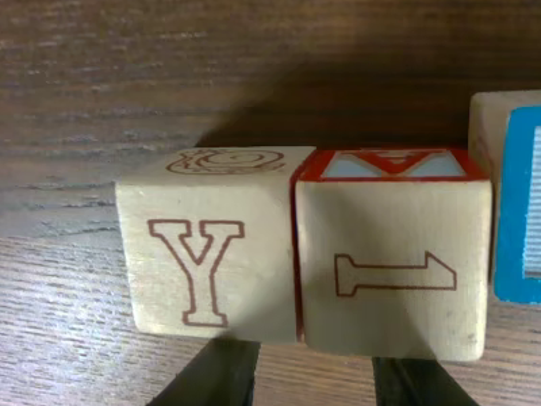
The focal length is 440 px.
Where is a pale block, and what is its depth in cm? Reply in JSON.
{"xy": [203, 203], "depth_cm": 7.2}
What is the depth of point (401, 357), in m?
0.073
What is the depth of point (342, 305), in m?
0.072
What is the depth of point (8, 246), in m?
0.119
